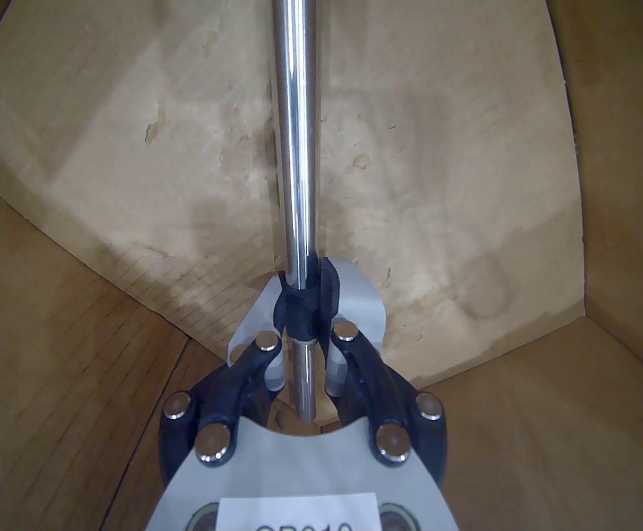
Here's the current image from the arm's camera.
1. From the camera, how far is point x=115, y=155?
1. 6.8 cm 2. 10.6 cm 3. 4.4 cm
2.
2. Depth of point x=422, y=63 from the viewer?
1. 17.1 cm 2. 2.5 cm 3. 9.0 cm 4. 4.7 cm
3.
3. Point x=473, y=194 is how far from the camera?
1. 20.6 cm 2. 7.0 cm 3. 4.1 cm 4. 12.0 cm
4.
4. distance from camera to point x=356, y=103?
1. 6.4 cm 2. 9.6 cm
2.
